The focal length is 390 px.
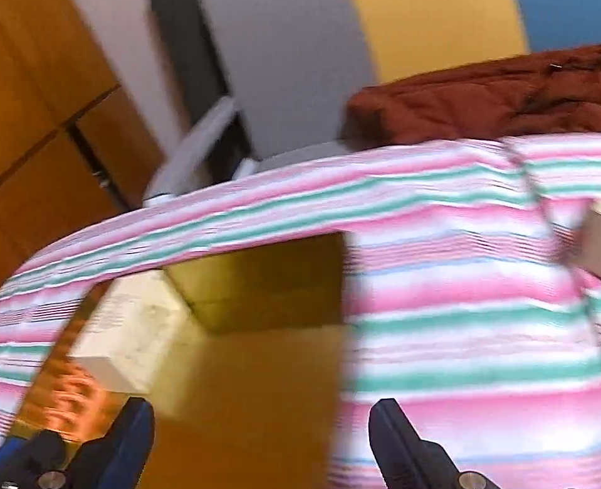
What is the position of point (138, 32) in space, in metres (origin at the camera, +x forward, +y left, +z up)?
(1.081, 0.512, 0.738)

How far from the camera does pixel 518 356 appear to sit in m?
0.20

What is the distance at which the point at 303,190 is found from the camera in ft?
1.38

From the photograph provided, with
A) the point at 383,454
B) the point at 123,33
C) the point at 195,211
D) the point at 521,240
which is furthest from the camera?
the point at 123,33

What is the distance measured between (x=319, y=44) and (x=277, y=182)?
0.54 m

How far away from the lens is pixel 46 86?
2.853ft

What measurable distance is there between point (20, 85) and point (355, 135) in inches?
35.36

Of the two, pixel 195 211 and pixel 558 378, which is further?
pixel 195 211

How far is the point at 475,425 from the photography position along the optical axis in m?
0.18

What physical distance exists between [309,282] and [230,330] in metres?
0.07

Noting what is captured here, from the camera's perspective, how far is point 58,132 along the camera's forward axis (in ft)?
2.98

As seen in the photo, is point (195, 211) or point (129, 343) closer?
point (129, 343)

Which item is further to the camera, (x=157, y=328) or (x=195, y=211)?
(x=195, y=211)

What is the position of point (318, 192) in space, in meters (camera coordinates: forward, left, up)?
(0.408, -0.020, 0.055)

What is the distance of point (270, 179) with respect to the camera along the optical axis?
0.47m

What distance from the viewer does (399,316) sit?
256 mm

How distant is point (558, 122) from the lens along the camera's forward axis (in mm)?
621

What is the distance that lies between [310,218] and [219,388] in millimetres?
186

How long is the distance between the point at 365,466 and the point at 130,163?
48.68 inches

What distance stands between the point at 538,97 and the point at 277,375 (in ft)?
2.48

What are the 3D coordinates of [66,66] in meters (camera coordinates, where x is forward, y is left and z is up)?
(0.949, 0.694, 0.586)

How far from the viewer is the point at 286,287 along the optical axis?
307 millimetres

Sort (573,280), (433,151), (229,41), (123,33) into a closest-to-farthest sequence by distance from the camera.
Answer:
(573,280) < (433,151) < (229,41) < (123,33)
